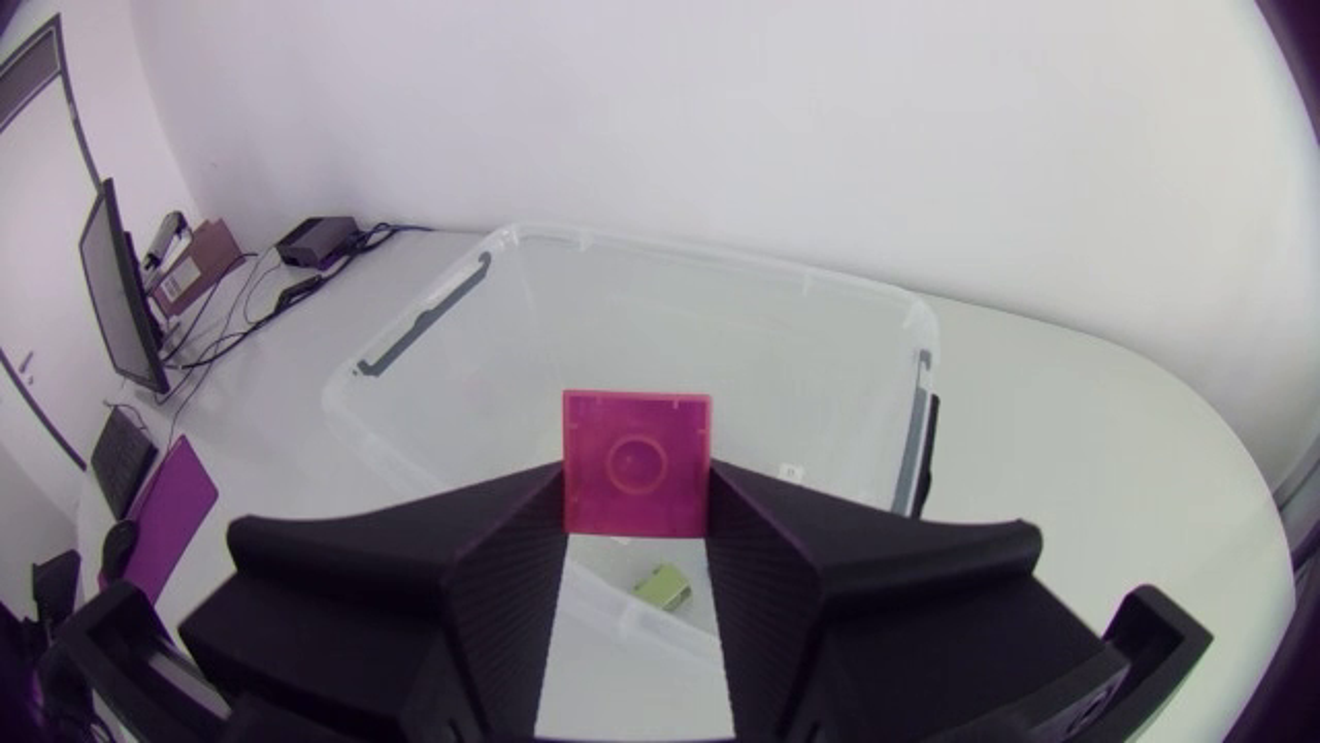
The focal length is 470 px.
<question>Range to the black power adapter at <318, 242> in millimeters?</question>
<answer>Roughly 747 mm.</answer>
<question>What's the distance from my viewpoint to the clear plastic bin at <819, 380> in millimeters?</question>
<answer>Roughly 294 mm.</answer>
